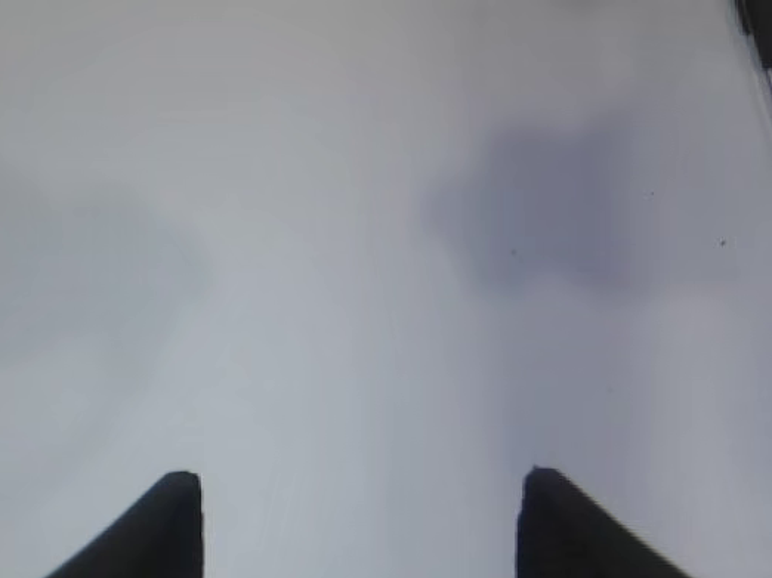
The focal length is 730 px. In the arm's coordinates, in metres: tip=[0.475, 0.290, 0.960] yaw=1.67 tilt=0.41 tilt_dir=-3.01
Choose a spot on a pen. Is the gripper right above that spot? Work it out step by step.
Pen: at (762, 22)
Where the gripper would land: (360, 426)
Gap right in the image ~ 0.160 m
Gap up in the image ~ 0.165 m
Image right, in the arm's axes = (cos(yaw), sin(yaw)) = (cos(1.67), sin(1.67)) = (-0.099, 0.995)
Image up, in the arm's axes = (-sin(yaw), cos(yaw)) = (-0.995, -0.099)
Move = gap right * image right + gap up * image up = 0.160 * (-0.099, 0.995) + 0.165 * (-0.995, -0.099) = (-0.180, 0.143) m
New position = tip + move = (0.475, 0.290) + (-0.180, 0.143) = (0.295, 0.433) m
Distance to move = sqrt((-0.180)**2 + 0.143**2) = 0.230 m
Lined up (within 0.02 m)? 0.230 >= 0.02, so no
